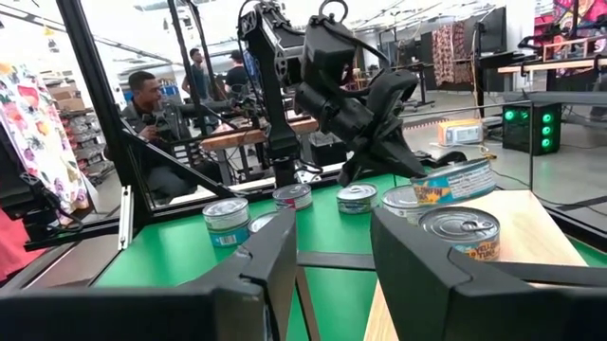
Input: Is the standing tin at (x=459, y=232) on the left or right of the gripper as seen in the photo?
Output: right
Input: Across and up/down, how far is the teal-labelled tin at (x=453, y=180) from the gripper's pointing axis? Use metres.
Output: right: 0.149 metres, then down: 0.069 metres
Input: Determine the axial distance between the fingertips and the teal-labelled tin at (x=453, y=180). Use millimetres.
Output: approx. 205 millimetres
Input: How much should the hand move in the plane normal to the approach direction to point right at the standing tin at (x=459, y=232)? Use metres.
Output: right: 0.159 metres, then down: 0.125 metres
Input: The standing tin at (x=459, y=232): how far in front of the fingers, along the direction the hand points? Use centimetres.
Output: approx. 19.3 centimetres
